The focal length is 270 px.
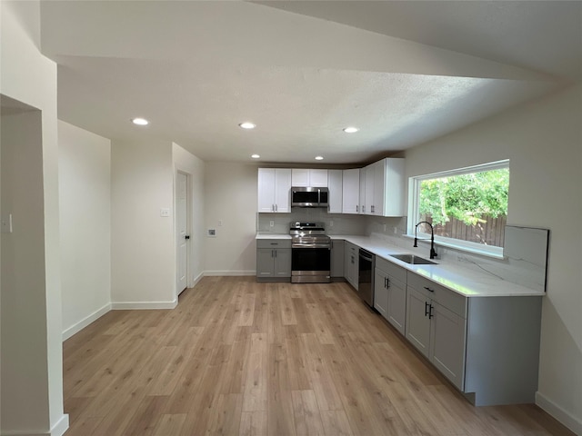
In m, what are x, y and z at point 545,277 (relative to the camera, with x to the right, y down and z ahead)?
(1.85, 0.43, 1.93)

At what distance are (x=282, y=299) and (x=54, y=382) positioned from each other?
2.84 m

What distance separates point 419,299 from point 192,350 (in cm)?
228

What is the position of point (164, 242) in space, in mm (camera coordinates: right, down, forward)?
(-1720, 339, 3605)

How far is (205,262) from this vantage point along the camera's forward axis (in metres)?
5.37

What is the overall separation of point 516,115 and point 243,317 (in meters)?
3.49

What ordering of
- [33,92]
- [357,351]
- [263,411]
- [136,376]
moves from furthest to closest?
1. [357,351]
2. [136,376]
3. [263,411]
4. [33,92]

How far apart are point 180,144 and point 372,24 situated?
9.81 ft

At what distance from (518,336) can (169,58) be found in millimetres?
2994

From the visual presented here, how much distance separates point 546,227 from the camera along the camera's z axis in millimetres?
1933

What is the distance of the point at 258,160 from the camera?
4.98 m

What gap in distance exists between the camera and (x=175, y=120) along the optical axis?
2.58 metres

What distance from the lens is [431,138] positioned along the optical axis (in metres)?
3.20

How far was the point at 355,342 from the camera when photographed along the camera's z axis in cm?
285

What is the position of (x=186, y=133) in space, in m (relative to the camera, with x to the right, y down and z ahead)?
(-1.21, -0.98, 3.10)

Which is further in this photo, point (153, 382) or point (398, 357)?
point (398, 357)

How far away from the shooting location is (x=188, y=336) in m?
2.94

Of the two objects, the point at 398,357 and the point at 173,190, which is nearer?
the point at 398,357

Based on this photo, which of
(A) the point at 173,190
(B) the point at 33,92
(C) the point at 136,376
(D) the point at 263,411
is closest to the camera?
(B) the point at 33,92

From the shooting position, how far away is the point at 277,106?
84.9 inches

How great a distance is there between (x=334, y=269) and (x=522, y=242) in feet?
10.5

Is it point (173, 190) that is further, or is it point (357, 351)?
point (173, 190)

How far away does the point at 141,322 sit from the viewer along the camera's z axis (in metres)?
3.25
